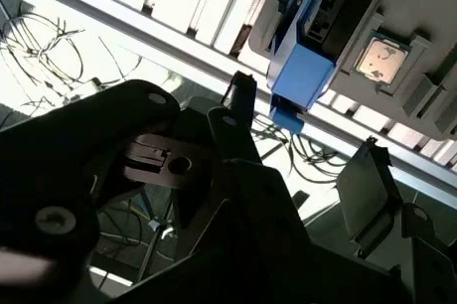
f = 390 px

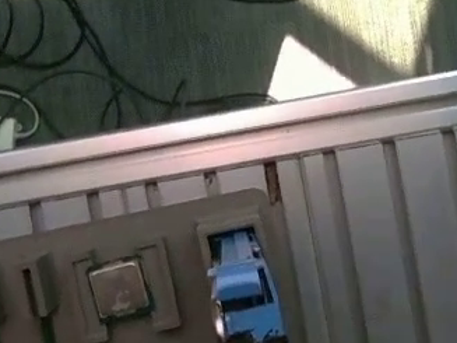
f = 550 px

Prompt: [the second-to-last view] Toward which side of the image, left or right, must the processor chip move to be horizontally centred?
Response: Left

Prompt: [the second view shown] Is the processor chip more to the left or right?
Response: Left

